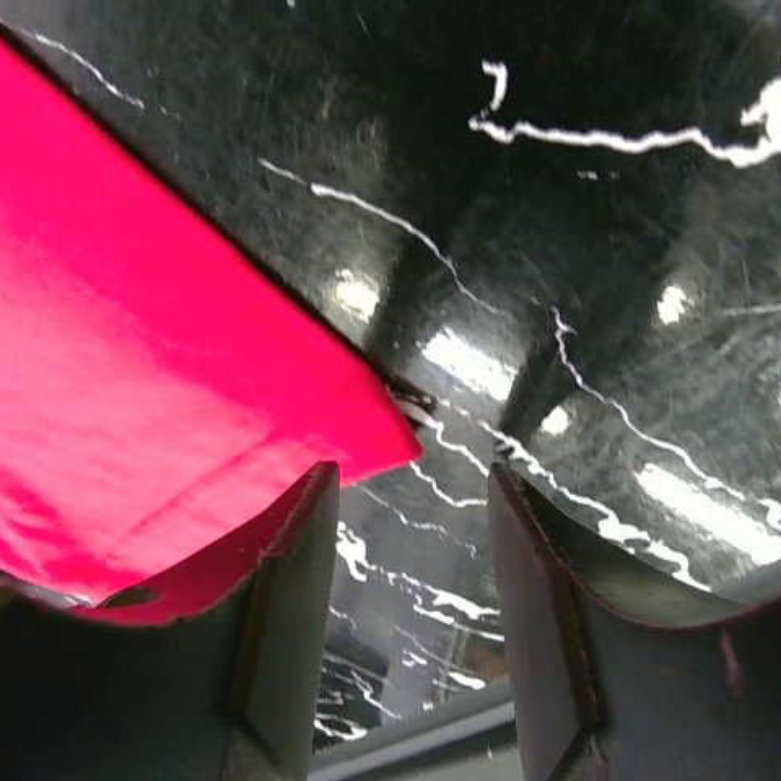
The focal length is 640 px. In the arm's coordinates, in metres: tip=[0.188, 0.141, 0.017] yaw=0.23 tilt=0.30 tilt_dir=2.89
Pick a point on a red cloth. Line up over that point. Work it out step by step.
Red cloth: pixel (111, 394)
Spot straight below the gripper: (421, 456)
Offset right in the image ≈ -0.085 m
Offset up in the image ≈ 0.002 m
Image right, in the arm's axes = (cos(yaw), sin(yaw)) = (cos(0.23), sin(0.23)) = (0.974, 0.228)
Image up, in the arm's axes = (-sin(yaw), cos(yaw)) = (-0.228, 0.974)
Move = offset right * image right + offset up * image up = -0.085 * (0.974, 0.228) + 0.002 * (-0.228, 0.974) = (-0.083, -0.017) m
Goal = tip + move = (0.188, 0.141) + (-0.083, -0.017) = (0.105, 0.124) m
Length of the move = sqrt((-0.083)^2 + (-0.017)^2) = 0.085 m
Lined up to begin with (within 0.02 m)? 0.085 >= 0.02, so no
